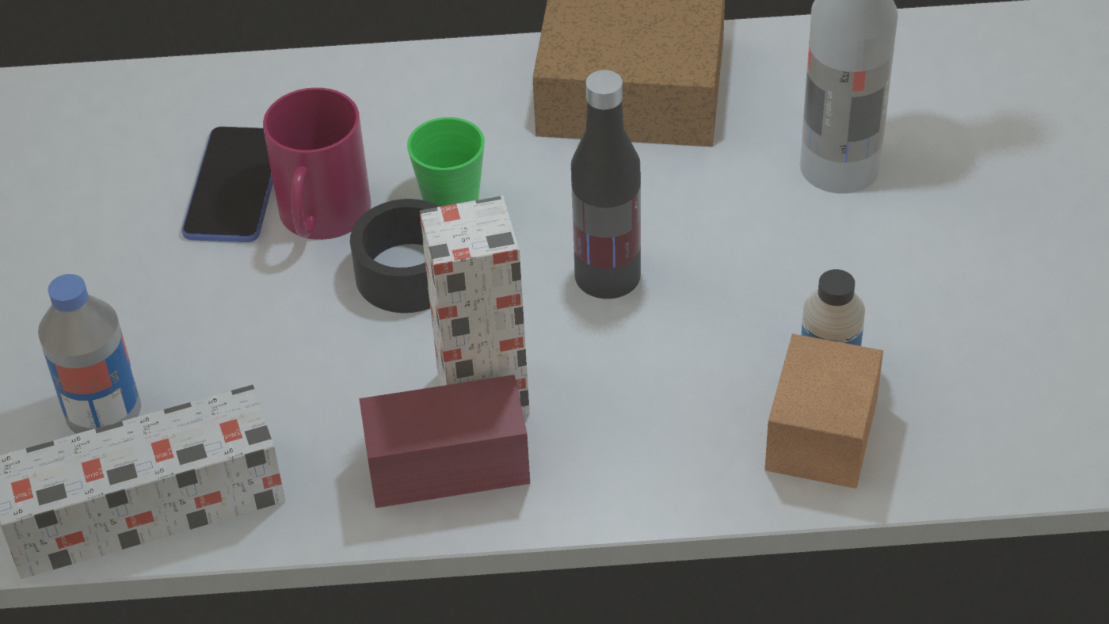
Tell me how far into the scene the box @ (x=823, y=410) sits, measured from the camera.
1.69 metres
Give the depth of the bottle @ (x=87, y=357) relative to the camera.
1.70 metres
Tell me how wide the bottle @ (x=87, y=357) is.
0.06 metres
Does the box @ (x=823, y=410) fit in 0.04 metres of space side to side?
Nope
how far away is the roll of tape @ (x=383, y=237) from the camera in this shot
1.90 metres
